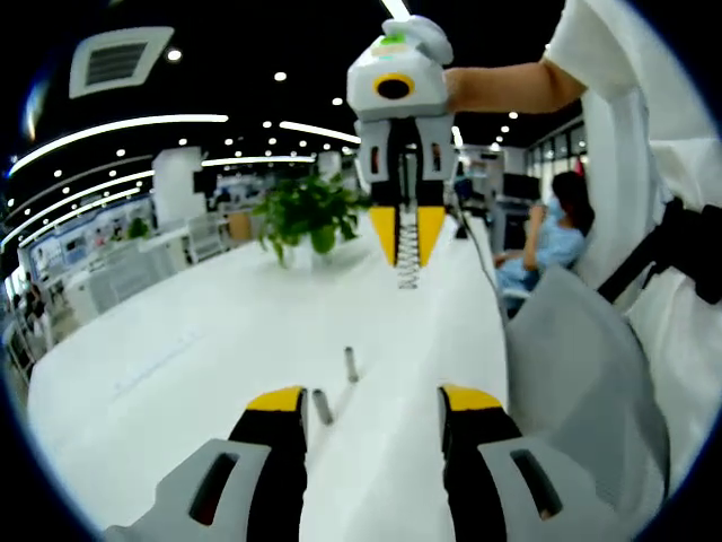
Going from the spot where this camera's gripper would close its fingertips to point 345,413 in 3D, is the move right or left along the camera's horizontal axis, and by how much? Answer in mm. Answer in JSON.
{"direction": "left", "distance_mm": 32}

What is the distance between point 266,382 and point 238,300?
0.330 m

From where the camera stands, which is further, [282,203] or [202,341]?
[282,203]

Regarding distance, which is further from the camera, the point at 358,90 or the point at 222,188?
the point at 222,188

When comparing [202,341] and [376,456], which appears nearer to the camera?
[376,456]

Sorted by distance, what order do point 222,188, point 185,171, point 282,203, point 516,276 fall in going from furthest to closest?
point 222,188 > point 185,171 > point 516,276 > point 282,203

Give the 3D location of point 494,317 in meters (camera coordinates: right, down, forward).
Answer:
(0.255, 0.084, 0.431)

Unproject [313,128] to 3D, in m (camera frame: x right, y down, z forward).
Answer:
(-1.290, -3.456, 4.720)

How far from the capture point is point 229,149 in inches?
181.59

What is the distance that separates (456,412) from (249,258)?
1.011m

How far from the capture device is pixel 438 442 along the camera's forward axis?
0.212 metres

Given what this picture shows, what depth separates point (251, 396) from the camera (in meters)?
0.281

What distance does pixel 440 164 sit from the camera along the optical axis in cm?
16.7

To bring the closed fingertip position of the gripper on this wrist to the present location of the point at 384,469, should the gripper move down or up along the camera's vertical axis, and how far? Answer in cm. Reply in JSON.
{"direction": "down", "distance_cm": 14.0}

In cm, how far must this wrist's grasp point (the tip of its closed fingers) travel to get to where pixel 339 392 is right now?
21.1

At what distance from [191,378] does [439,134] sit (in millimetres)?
476

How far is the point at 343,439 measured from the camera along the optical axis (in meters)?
0.226

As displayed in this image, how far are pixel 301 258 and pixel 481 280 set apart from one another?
0.537 meters

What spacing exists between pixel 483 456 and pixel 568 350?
0.287 m

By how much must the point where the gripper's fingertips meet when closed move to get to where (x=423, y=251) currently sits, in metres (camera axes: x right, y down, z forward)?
(0.039, -0.078, 0.064)

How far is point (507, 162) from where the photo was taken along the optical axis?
5.112 metres

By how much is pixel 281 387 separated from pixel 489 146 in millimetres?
6879

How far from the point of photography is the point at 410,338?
402mm

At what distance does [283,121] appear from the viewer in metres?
4.210

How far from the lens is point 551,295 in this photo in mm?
299

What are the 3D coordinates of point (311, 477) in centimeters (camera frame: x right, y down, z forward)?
(-5.8, 20.7, 17.8)

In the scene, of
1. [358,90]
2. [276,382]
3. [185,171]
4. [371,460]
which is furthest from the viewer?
[185,171]
